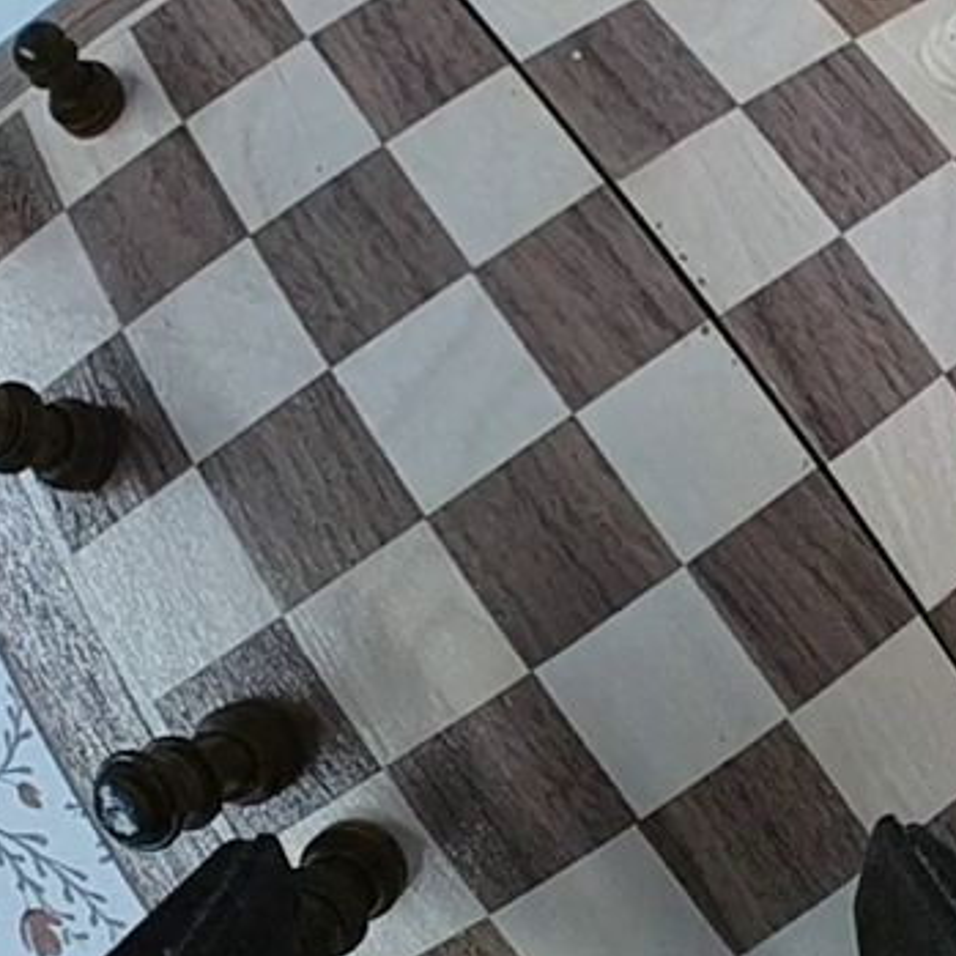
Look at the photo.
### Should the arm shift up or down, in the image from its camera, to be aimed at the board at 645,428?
up

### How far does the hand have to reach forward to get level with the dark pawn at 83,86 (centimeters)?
10.7 cm

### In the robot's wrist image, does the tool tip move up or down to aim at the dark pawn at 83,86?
up

